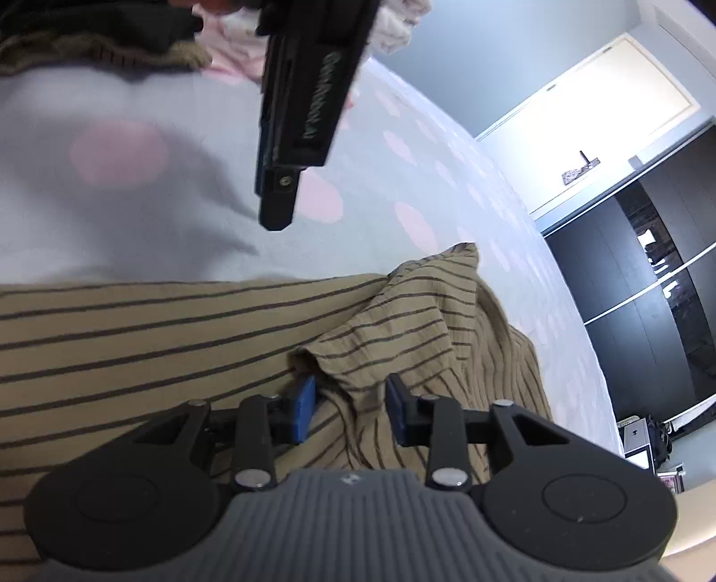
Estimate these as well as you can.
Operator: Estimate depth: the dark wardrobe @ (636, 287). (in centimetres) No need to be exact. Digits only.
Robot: 162
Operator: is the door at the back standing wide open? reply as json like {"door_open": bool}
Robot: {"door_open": false}
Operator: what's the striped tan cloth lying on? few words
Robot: the polka-dot bedsheet
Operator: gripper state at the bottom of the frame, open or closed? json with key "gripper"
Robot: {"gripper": "open"}
